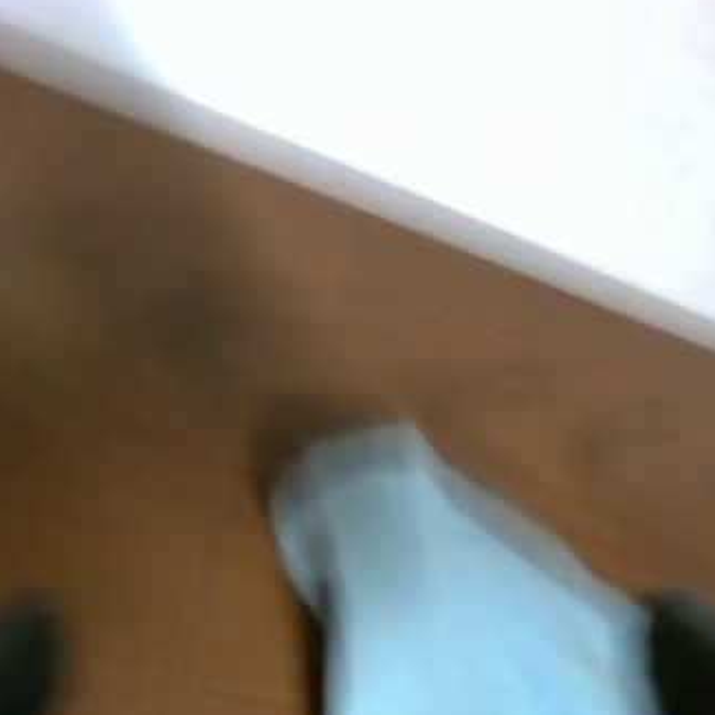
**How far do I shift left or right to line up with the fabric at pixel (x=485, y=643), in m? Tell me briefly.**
Best guess: 0.053 meters to the right.

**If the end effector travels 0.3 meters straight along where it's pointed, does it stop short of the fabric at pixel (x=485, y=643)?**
no

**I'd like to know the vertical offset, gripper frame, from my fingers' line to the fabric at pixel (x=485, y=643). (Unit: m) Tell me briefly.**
Move 0.150 meters down.

